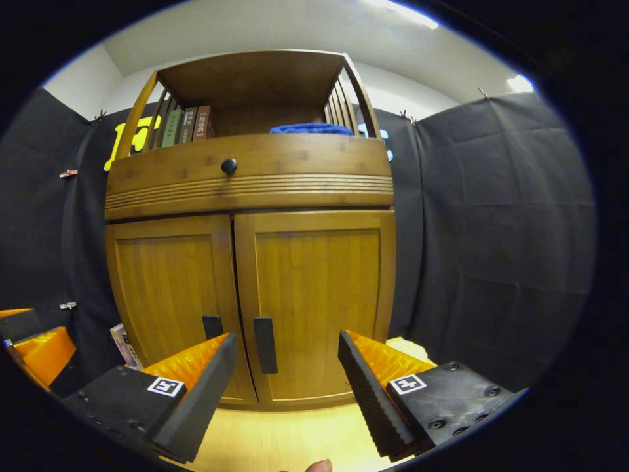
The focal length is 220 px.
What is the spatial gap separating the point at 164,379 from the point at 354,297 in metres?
0.32

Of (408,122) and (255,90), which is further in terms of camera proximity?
(408,122)

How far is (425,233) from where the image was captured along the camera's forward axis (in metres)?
1.09

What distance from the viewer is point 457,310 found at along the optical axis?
84.9cm

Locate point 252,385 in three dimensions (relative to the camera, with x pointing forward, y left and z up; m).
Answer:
(0.310, 0.113, -0.345)

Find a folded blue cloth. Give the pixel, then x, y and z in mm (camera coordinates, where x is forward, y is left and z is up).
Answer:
[310, 129], at (411, 0, 268)

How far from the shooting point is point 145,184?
256 millimetres

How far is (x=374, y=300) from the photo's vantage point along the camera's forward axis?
35.1 centimetres

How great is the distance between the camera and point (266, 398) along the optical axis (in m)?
0.31

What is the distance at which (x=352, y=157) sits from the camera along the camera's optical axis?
0.34 metres

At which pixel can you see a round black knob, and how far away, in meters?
(228, 166), 0.275 meters

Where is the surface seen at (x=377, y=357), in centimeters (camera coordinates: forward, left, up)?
(10.0, -4.0, -7.9)

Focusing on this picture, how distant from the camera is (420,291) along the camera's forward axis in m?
1.10

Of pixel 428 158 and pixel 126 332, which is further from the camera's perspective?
pixel 428 158

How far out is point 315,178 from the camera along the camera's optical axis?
0.32m

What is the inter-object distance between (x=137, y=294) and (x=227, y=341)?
0.928ft

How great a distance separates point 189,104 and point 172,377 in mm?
863

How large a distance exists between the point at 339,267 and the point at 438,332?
1.06 meters

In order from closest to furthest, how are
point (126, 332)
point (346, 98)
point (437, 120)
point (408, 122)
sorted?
point (126, 332) < point (346, 98) < point (437, 120) < point (408, 122)
